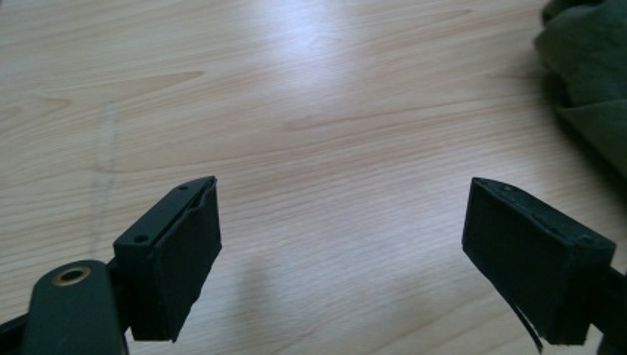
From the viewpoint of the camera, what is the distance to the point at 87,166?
152mm

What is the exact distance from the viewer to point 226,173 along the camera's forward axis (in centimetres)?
14.9

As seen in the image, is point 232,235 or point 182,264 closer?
point 182,264

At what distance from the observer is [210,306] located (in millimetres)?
120

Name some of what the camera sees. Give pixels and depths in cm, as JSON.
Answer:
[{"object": "cloth", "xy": [592, 89], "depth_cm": 14.3}]

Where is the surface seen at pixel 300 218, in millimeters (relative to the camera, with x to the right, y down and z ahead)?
(-5, 17, 138)

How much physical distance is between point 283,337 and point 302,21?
0.18 meters

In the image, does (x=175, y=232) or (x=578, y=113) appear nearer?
(x=175, y=232)

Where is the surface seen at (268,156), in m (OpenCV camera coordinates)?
(-0.022, -0.010, 0.154)

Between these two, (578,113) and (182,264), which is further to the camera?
(578,113)

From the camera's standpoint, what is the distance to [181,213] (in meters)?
0.08

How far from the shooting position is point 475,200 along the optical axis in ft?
0.29

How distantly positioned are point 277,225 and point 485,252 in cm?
8.0

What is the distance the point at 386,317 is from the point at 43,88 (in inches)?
8.43

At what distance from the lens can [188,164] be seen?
0.15 metres

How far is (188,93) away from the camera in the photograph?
17.5 cm

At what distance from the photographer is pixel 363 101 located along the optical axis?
171 millimetres

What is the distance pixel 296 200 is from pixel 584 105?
0.14 m
